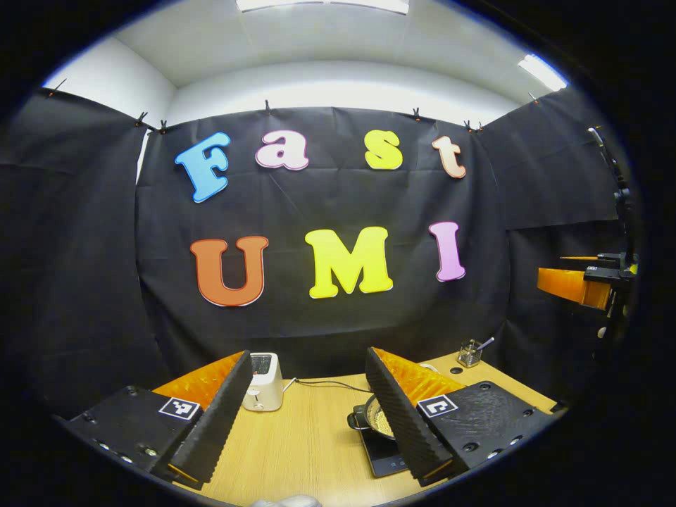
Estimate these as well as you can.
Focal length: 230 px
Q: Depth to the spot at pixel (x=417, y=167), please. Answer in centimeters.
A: Depth: 94.4 cm.
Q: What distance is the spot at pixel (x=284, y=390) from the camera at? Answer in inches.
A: Approximately 24.5 in.
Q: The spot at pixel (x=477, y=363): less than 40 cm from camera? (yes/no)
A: no
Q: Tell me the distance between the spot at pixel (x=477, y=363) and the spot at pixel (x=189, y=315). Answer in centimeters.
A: About 113.2 cm, straight-line.
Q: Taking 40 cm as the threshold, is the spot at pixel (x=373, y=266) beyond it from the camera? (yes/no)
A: yes
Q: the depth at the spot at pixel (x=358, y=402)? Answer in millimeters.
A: I'd estimate 560 mm.
